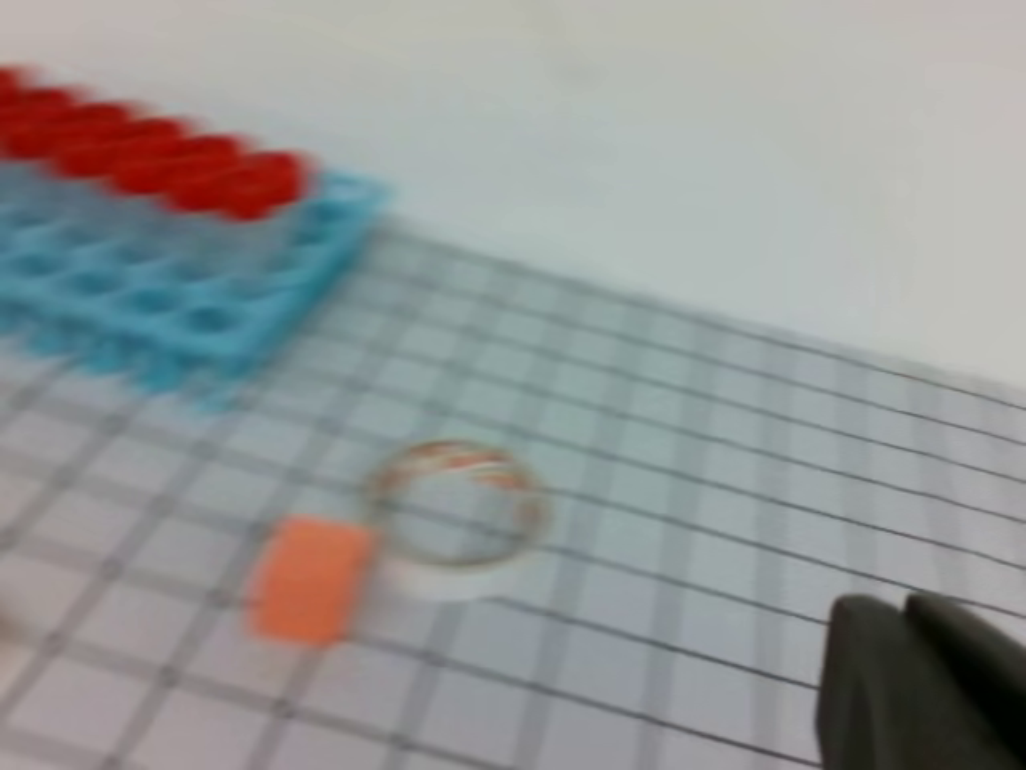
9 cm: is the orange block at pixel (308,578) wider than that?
No

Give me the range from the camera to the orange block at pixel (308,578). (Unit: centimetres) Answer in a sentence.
The orange block at pixel (308,578) sits 38.7 cm from the camera.

